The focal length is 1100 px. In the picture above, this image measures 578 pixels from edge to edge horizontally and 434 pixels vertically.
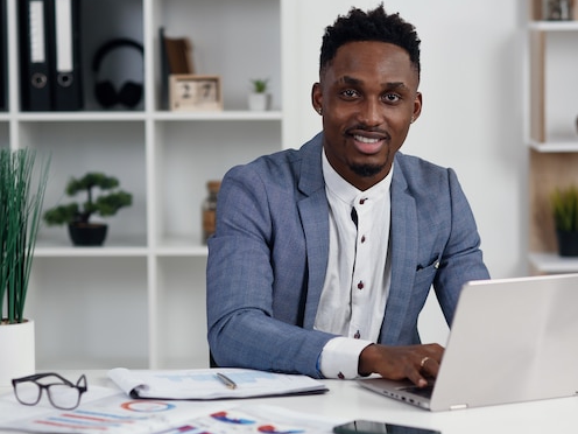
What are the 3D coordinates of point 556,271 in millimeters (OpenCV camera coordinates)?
(852, 173, 3490)

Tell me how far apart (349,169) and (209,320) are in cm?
44

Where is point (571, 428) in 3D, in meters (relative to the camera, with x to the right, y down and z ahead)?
(0.38, 0.28, 1.47)

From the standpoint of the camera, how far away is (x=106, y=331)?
12.4ft

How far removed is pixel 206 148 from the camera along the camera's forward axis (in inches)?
147

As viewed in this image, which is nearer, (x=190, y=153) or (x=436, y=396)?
(x=436, y=396)

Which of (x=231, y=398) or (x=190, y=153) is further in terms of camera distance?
(x=190, y=153)

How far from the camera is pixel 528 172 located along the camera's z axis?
145 inches

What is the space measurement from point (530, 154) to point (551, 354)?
216cm

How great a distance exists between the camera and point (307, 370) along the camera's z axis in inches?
69.4

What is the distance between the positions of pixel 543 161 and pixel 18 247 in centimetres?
237

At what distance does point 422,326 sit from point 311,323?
1.61 metres

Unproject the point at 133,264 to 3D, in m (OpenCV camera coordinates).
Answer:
(-0.53, 0.16, 3.78)

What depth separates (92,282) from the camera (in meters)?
3.79

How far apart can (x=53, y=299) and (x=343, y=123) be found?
6.39 ft

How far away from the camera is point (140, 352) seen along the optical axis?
3775 mm

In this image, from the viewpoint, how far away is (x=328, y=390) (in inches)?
65.1

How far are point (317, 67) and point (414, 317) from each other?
157cm

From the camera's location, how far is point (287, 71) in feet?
11.3

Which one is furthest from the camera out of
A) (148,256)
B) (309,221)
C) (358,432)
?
(148,256)

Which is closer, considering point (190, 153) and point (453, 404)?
point (453, 404)

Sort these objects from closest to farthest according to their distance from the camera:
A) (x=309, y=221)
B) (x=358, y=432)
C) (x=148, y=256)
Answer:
(x=358, y=432)
(x=309, y=221)
(x=148, y=256)

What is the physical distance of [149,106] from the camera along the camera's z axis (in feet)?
11.4
